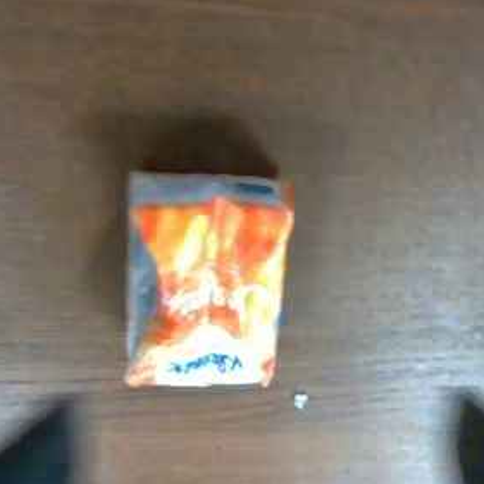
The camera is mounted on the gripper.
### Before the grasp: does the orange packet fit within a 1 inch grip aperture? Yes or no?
No

